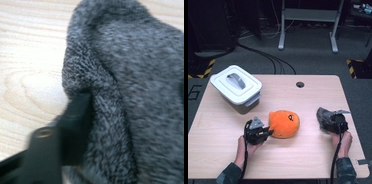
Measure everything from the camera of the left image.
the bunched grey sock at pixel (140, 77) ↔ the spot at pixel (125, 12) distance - 1.7 in
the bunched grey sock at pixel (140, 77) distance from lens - 3.2 in
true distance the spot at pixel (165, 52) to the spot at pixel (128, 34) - 0.9 in
